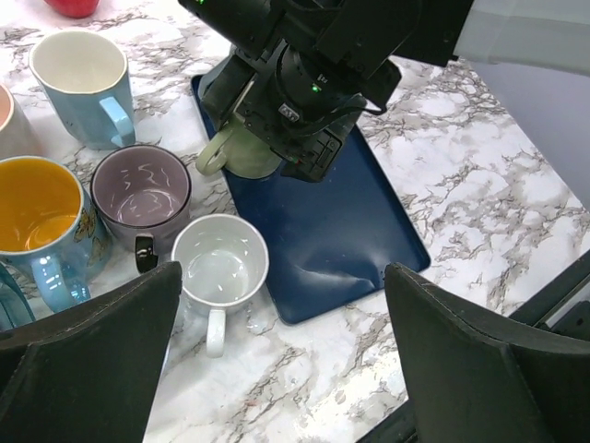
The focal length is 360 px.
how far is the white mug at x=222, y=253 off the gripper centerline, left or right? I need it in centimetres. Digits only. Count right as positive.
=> -7.9
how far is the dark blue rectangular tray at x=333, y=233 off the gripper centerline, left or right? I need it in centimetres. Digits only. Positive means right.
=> 5.3
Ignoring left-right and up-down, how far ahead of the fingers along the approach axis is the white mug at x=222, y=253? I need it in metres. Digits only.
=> 0.160
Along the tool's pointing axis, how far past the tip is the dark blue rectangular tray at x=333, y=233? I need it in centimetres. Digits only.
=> 21.1
